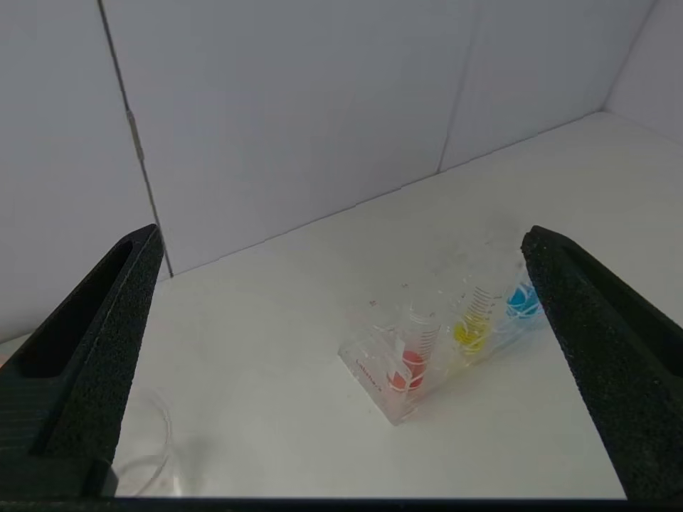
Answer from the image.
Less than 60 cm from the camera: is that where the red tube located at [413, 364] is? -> yep
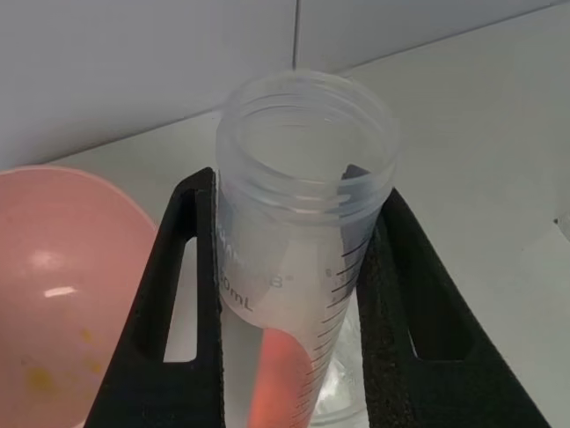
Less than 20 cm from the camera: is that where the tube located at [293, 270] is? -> yep
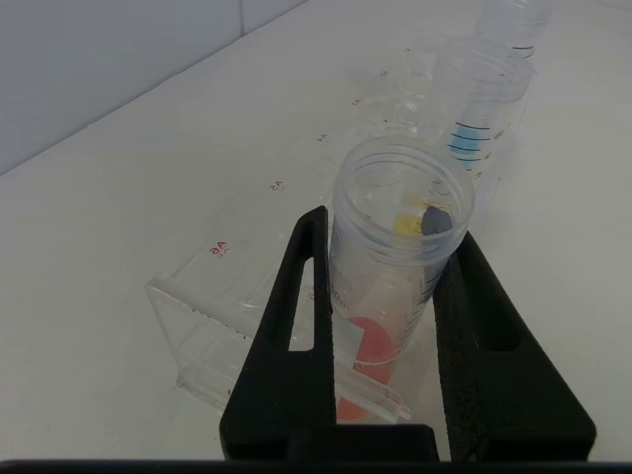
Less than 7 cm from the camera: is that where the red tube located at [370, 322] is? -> nope
